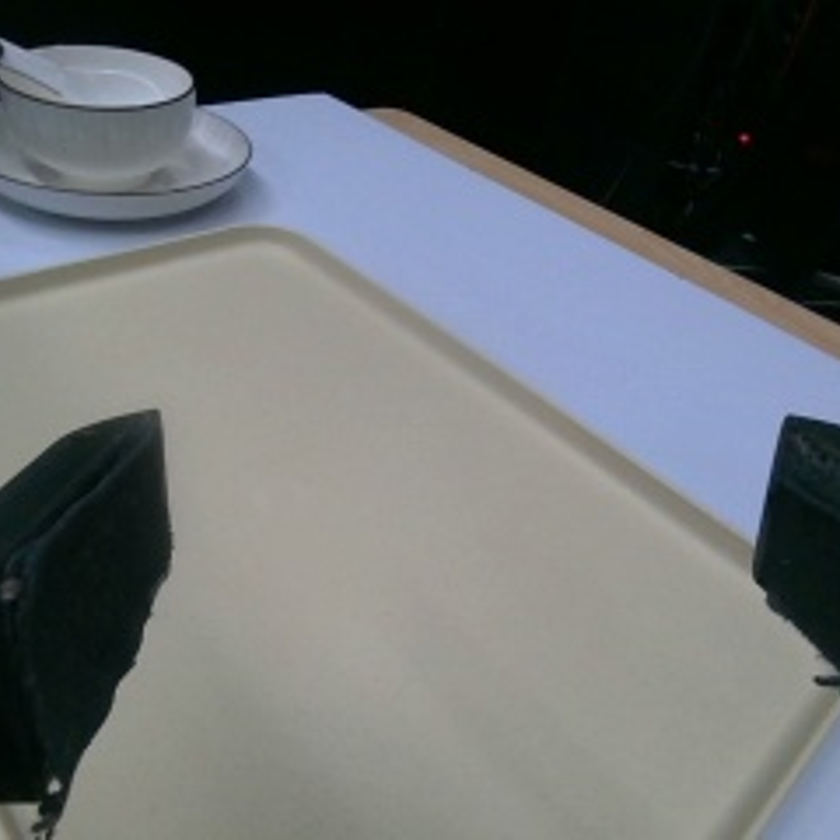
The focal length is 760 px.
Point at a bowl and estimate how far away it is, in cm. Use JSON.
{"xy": [103, 131], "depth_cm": 42.4}
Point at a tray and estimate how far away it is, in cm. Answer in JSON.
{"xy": [467, 652], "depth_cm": 25.5}
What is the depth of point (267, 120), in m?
0.641
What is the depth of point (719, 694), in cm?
25.5
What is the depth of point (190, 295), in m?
0.404
